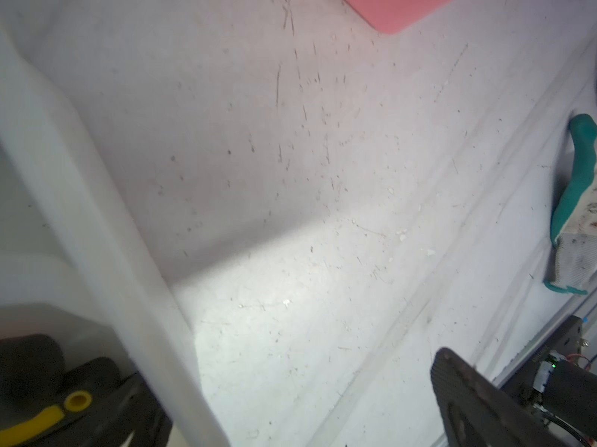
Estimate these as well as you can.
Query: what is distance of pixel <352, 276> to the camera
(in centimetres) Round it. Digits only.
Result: 17
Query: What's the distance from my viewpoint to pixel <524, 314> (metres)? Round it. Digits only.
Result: 0.28
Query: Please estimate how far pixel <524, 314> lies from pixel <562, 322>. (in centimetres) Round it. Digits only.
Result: 12
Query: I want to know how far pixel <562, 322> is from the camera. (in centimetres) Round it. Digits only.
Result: 33
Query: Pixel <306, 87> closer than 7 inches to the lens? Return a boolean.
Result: true
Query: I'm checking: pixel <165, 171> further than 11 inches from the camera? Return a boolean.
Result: false
